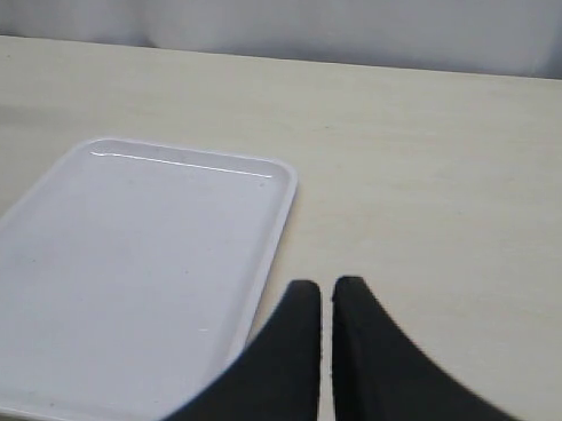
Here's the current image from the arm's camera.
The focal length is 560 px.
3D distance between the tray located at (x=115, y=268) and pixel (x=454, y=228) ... 24.9 centimeters
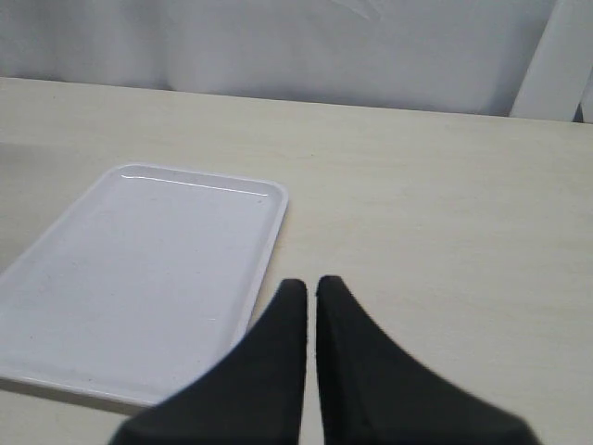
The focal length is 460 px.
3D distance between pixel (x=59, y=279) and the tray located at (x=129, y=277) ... 5.5 centimeters
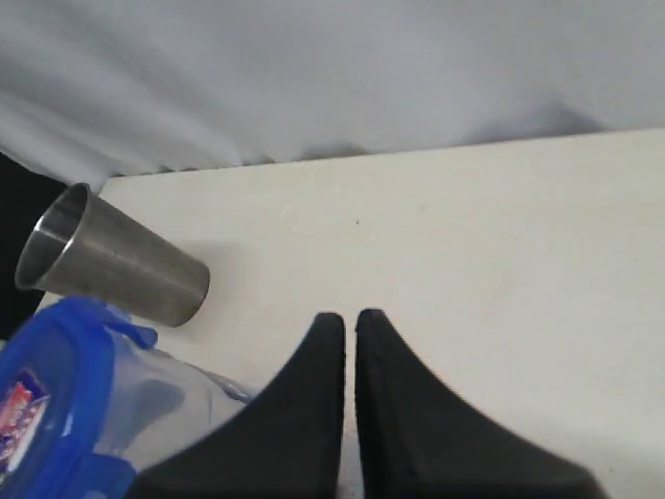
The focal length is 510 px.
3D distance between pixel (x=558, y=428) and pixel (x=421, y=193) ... 16.6 centimeters
